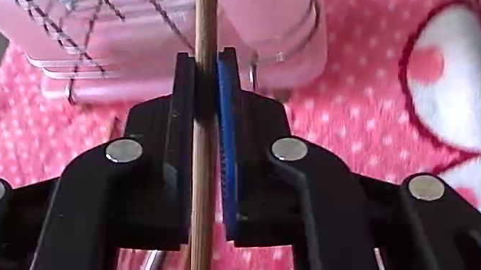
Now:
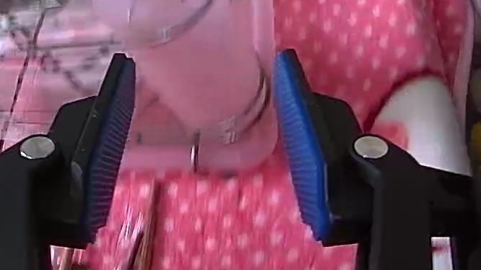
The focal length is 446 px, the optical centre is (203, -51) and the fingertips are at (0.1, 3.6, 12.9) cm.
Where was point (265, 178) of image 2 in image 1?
[316, 101]
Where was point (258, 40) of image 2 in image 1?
out of view
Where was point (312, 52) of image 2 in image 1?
out of view
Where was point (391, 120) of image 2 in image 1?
[429, 44]
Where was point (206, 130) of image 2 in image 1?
[262, 47]
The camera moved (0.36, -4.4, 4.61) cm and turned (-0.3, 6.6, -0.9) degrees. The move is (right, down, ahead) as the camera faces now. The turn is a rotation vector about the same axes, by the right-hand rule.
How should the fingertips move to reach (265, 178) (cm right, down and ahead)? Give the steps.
Match in image 1: (316, 101)
Lens distortion: too large to triangulate
Estimated depth ≈ 27.2 cm
Right of the camera ≈ 4.2 cm
Down from the camera ≈ 15.6 cm
From the fingertips = (right, down, depth) - fingertips = (4.2, 15.6, 27.2) - (0.1, 3.6, 12.9) = (4.1, 12.0, 14.3) cm
If I closed now, would that point be between the fingertips? no
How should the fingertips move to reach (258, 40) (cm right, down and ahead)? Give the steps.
Match in image 1: out of view, so can't triangulate
Estimated depth ≈ 31.3 cm
Right of the camera ≈ 3.9 cm
Down from the camera ≈ 6.6 cm
From the fingertips = (right, down, depth) - fingertips = (3.9, 6.6, 31.3) - (0.1, 3.6, 12.9) = (3.8, 3.0, 18.4) cm
If I closed now, would that point be between the fingertips? no
